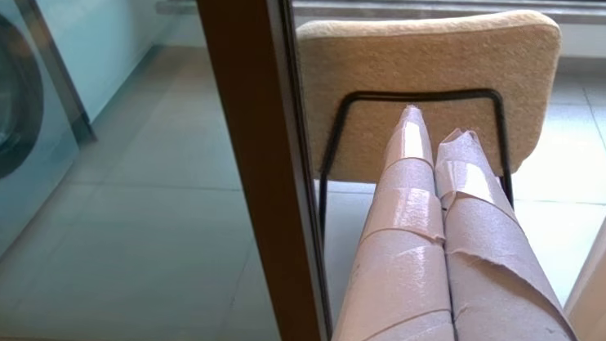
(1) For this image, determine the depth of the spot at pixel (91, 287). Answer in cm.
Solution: Looks like 121.6 cm.
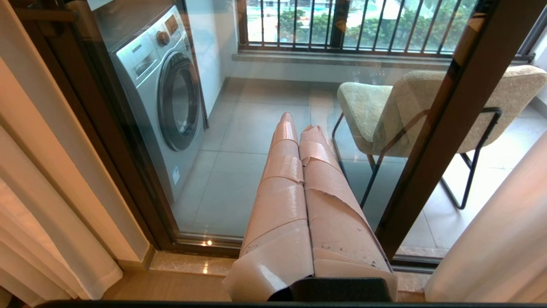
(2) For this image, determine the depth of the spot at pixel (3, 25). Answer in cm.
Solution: Looks like 61.4 cm.
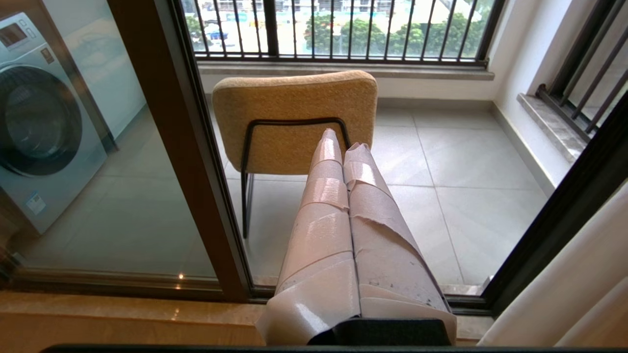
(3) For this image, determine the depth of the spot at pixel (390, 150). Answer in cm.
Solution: Looks like 204.3 cm.
